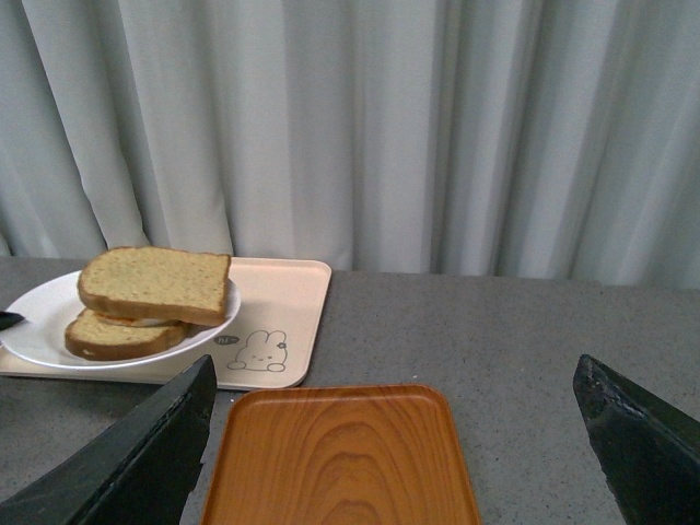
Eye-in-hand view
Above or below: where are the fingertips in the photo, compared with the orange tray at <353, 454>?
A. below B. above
B
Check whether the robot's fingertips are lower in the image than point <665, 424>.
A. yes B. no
B
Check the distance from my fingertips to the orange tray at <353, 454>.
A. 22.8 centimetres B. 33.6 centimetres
B
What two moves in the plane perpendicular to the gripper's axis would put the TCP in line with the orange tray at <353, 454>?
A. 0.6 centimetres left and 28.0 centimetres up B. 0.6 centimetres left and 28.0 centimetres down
B
